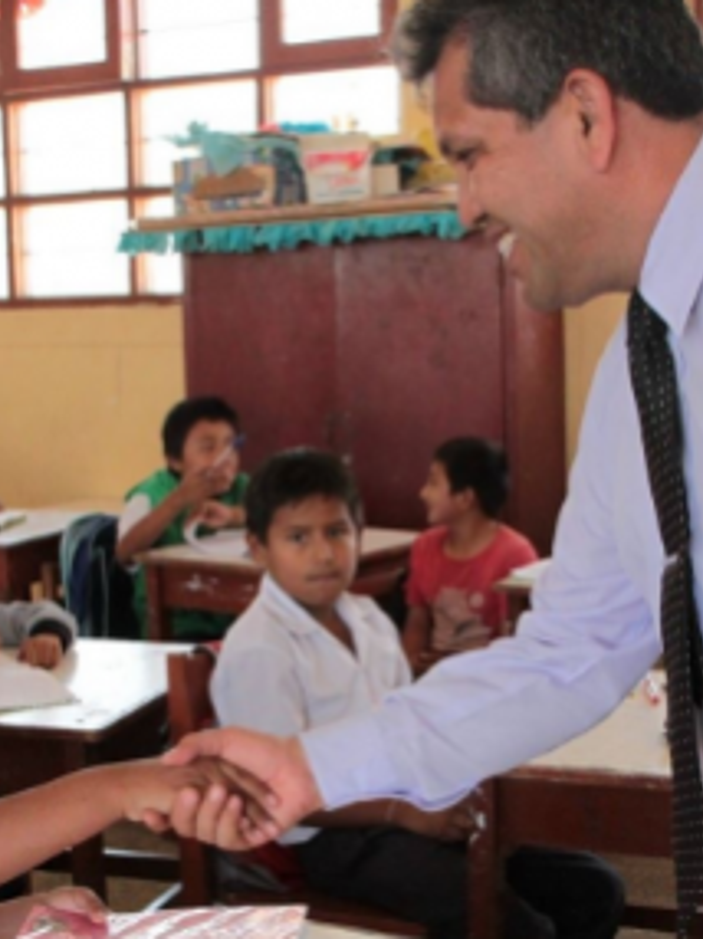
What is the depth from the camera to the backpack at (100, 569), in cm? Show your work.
Edge pixels: (87, 513), (107, 636)
True size across the view ≈ 38.2 cm
Size in pixels = √((107 − 87)² + (636 − 513)²) = 125 px
Focal length ≈ 1440 px
Depth = focal length × true size / size in pixels = 1440 × 38.2 / 125 = 440.1 cm
